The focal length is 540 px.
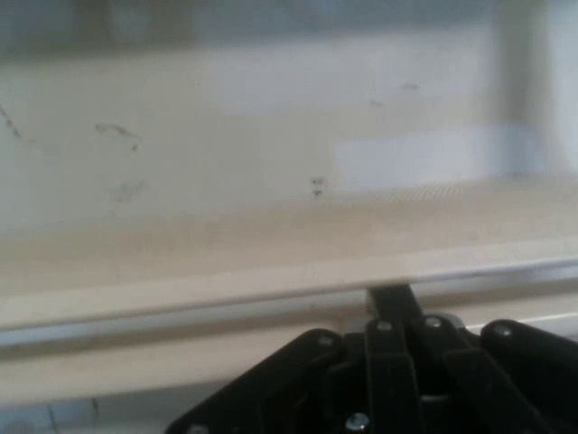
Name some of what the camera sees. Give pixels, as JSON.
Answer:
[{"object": "handle", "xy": [270, 313]}]

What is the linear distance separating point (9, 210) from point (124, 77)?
96 mm

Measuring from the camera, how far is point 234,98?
314 millimetres

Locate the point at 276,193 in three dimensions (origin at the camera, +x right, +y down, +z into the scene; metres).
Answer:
(-0.007, -0.013, 0.305)

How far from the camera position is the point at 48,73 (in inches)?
12.18

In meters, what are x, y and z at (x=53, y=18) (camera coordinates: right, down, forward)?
(-0.135, -0.113, 0.315)

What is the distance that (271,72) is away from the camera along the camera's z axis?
1.044ft

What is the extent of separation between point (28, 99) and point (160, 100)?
0.072 meters

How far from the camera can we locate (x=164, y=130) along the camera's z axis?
308 millimetres

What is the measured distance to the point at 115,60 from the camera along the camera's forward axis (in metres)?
0.313

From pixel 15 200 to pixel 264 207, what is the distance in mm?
133

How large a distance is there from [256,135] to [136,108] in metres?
0.069

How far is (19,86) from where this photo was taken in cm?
30.7

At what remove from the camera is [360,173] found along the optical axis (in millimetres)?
310

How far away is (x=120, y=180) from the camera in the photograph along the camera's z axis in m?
0.301
